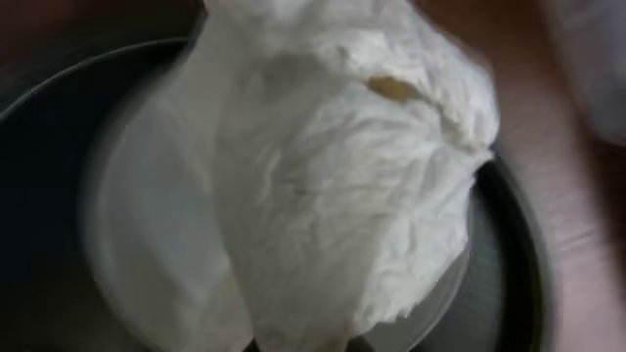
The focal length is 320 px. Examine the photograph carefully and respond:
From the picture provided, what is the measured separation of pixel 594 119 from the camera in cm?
16.2

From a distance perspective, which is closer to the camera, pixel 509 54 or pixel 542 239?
pixel 509 54

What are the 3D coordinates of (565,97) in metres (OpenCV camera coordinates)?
(0.131, -0.040, 0.161)

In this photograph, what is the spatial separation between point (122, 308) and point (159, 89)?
0.432 ft

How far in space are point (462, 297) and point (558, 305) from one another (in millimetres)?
64

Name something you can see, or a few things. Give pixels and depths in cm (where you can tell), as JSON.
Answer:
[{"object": "crumpled white napkin", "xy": [333, 196]}, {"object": "plate", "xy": [128, 225], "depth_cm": 17.5}]

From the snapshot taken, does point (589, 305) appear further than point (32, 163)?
Yes

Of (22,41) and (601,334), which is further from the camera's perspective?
(601,334)

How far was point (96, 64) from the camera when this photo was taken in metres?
0.147

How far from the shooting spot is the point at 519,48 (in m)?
0.155

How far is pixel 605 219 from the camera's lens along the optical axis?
17.8cm

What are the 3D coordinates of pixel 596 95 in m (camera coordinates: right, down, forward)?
(0.140, -0.039, 0.154)

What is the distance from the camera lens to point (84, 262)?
183mm

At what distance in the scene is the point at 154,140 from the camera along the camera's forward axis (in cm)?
16.2

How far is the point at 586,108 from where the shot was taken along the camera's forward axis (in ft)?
0.529

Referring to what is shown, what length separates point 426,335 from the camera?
7.63 inches

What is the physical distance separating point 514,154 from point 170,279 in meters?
0.203
